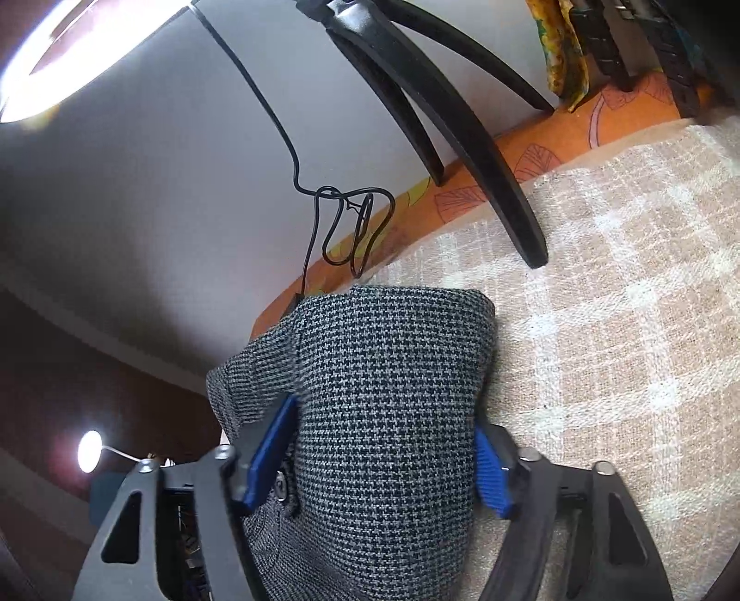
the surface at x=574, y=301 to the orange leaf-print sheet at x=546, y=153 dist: 93 mm.
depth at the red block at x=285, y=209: Not in the image.
